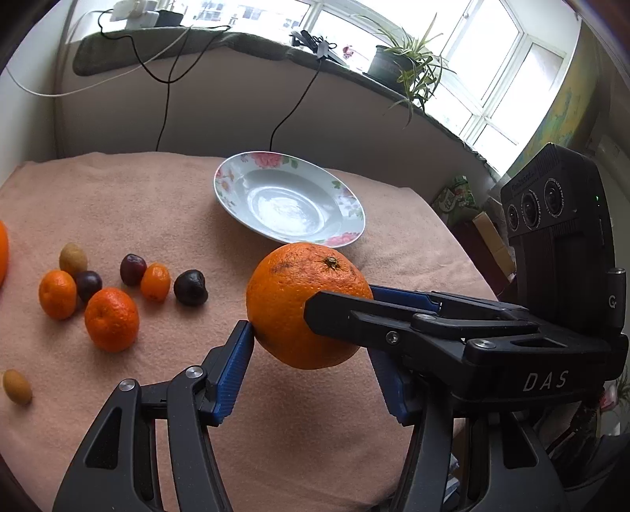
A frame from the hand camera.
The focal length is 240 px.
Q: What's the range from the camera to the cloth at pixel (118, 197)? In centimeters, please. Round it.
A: 20 cm
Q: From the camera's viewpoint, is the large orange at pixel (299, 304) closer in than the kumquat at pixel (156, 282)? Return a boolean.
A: True
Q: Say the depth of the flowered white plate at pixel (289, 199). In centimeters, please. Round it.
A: 30 cm
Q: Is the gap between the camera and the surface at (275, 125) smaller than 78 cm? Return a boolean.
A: True
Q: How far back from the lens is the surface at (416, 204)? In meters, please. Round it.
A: 0.47 m
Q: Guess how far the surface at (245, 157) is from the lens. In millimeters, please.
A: 278 mm
